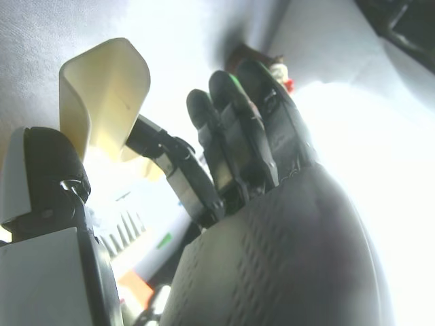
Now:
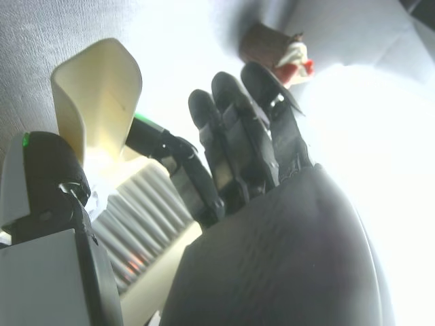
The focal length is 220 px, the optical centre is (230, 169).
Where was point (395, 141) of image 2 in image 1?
[373, 153]
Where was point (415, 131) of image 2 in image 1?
[390, 144]
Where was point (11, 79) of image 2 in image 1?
[9, 76]
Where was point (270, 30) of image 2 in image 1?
[253, 51]
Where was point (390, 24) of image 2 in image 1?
[362, 46]
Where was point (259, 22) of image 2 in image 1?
[244, 43]
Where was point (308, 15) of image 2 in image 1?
[290, 37]
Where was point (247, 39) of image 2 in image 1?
[233, 56]
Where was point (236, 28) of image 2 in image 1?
[223, 46]
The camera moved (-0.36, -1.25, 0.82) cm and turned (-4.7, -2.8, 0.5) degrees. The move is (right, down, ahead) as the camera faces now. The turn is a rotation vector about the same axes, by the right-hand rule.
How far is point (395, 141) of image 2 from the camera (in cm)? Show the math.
Same point in image 1: (373, 153)
Lens distortion: small
With the camera's turn undone = (373, 153) rotated by (4.7, 2.8, -0.5) degrees = (390, 132)
Parallax in y = 132 − 141 = -9 px, too small to triangulate
Depth by eye ≈ 31.5 cm
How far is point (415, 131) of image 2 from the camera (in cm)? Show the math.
Same point in image 1: (390, 144)
Lens distortion: small
With the camera's turn undone = (390, 144) rotated by (4.7, 2.8, -0.5) degrees = (409, 123)
Parallax in y = 123 − 131 = -8 px, too small to triangulate
Depth by eye ≈ 28.6 cm
